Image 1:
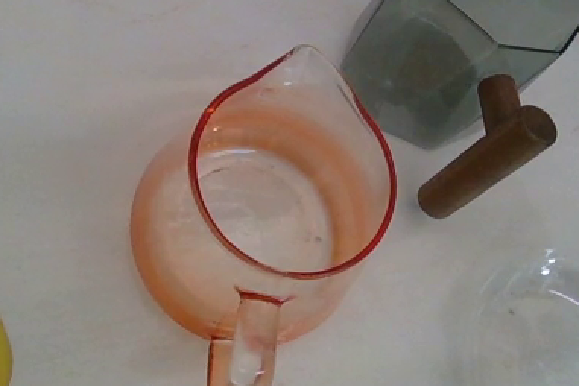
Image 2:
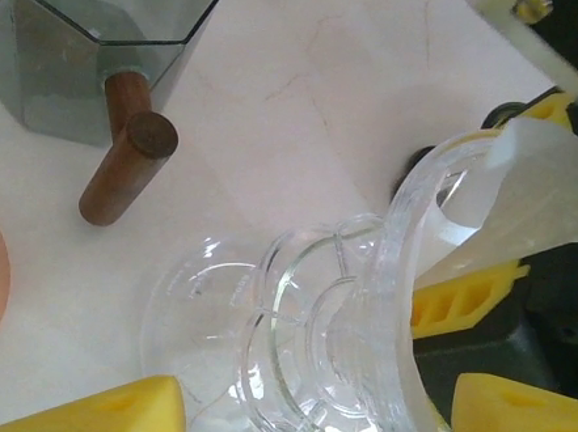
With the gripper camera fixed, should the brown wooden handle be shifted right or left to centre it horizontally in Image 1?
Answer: Left.
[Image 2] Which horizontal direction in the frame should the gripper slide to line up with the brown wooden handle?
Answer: Left.
